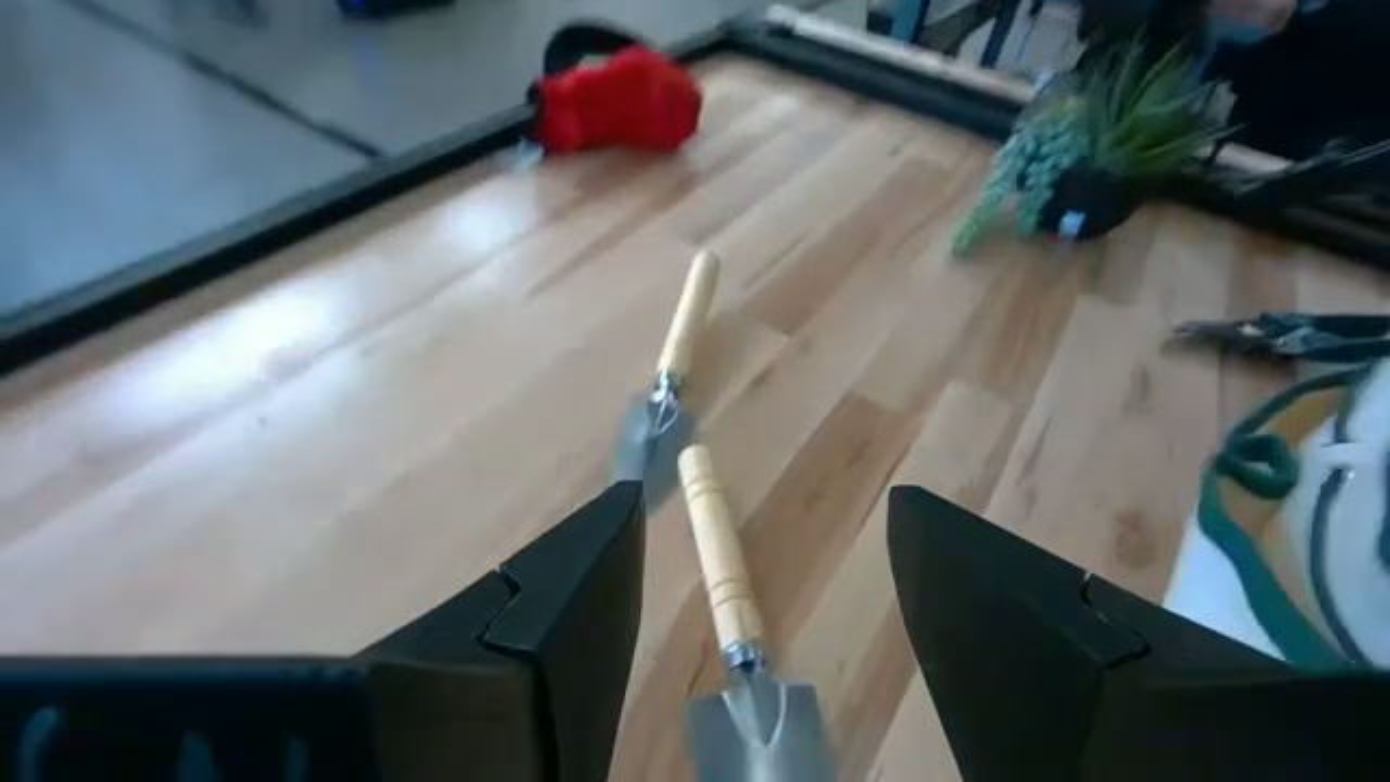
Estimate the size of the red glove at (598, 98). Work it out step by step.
True size ≈ 12.2 cm
Edges: (539, 98), (700, 98)
Apparent size = 700 - 539 = 161 px
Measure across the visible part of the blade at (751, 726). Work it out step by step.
True size ≈ 4.8 cm
Edges: (687, 726), (824, 726)
Apparent size = 824 - 687 = 137 px
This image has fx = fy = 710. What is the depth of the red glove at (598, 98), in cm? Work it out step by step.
Depth = focal length · true size / apparent size = 710 · 12.2 / 161 = 53.8 cm
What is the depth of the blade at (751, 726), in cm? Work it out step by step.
Depth = focal length · true size / apparent size = 710 · 4.8 / 137 = 24.9 cm
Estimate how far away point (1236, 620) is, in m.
0.194
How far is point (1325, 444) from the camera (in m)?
0.222
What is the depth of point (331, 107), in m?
2.604
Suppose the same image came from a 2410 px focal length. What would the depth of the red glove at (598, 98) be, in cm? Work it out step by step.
Depth = focal length · true size / apparent size = 2410 · 12.2 / 161 = 182.6 cm
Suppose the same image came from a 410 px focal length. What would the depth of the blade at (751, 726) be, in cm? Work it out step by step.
Depth = focal length · true size / apparent size = 410 · 4.8 / 137 = 14.4 cm
